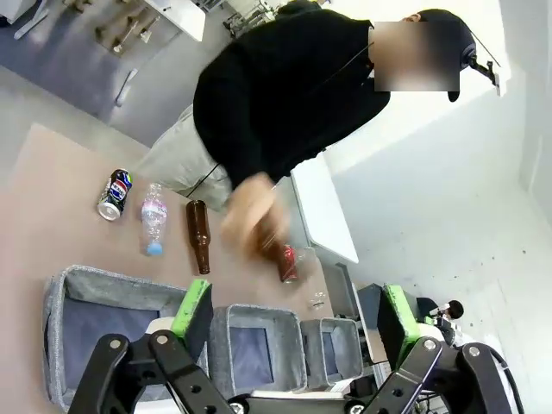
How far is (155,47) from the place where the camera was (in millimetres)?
2684

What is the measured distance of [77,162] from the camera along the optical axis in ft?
1.95

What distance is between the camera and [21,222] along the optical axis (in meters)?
0.43

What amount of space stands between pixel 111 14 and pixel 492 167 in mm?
4073

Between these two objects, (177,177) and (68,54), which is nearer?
(177,177)

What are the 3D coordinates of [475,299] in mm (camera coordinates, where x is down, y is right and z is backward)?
(976, 2214, -2882)

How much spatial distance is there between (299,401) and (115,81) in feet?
8.30

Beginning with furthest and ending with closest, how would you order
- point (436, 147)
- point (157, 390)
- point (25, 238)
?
point (436, 147)
point (157, 390)
point (25, 238)

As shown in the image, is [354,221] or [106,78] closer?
[106,78]

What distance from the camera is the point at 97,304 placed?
1.625ft

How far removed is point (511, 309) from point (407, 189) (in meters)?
1.80

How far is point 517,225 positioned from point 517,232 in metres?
0.08

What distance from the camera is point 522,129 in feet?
7.26

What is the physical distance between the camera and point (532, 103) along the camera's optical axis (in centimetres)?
194.3

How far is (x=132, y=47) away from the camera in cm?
235.9

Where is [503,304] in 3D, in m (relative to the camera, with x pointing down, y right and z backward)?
(0.996, 2.452, -2.641)

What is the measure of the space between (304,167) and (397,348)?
1.79 metres

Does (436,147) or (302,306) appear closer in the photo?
(302,306)

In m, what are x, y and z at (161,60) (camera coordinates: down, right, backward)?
(-1.482, -1.122, -2.693)

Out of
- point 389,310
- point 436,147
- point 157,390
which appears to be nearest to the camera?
point 389,310

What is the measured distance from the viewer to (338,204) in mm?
2079

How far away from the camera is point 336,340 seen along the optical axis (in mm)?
1114

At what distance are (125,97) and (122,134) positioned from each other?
1.275 ft
